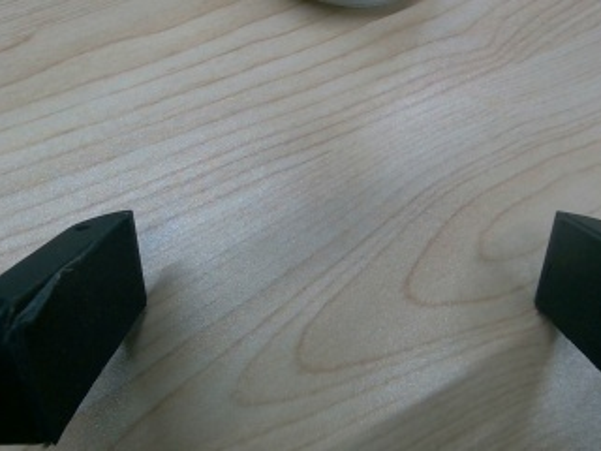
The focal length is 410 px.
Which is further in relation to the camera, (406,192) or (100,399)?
(406,192)

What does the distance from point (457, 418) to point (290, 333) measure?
54 millimetres

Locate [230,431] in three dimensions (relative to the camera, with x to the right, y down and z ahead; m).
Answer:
(-0.020, 0.058, 0.114)

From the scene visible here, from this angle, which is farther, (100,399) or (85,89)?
(85,89)

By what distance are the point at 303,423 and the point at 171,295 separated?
0.06 metres

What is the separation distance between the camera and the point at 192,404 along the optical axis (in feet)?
0.38

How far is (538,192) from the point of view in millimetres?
143

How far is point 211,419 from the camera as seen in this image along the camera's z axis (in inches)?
4.51

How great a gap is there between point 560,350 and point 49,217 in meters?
0.17

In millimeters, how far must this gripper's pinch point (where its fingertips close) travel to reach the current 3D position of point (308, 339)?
36

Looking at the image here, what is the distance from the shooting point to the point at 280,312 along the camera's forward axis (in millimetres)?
126

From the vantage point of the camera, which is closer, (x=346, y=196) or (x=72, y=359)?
(x=72, y=359)

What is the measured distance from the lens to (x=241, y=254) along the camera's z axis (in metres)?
0.13

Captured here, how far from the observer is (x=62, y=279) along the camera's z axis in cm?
6.6

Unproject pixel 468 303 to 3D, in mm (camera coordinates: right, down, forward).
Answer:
(53, 25, 128)

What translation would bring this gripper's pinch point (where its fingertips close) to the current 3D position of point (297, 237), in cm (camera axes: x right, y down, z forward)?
(-1.2, 0.2, 2.4)

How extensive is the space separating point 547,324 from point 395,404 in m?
0.06

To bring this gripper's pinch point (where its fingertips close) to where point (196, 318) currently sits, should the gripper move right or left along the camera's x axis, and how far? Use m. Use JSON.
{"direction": "left", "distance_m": 0.043}

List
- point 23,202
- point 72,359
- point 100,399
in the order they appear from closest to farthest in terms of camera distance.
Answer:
point 72,359, point 100,399, point 23,202

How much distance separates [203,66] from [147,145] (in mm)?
41

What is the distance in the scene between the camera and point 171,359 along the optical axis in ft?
0.40

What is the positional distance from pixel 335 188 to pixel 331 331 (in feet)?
0.16

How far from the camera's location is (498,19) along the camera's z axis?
0.547 feet

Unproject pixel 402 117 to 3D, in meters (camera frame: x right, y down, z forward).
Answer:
(0.039, -0.041, 0.153)

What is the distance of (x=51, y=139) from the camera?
148 millimetres

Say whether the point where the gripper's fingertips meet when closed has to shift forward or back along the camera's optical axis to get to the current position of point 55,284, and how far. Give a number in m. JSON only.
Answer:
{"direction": "back", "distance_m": 0.047}

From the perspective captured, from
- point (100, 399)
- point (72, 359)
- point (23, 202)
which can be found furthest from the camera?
point (23, 202)
